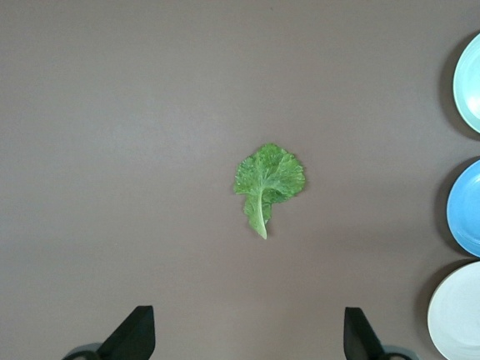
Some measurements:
[INFO] the leaf camera distance: 23 inches
[INFO] Aim at the leaf image vertical direction: up
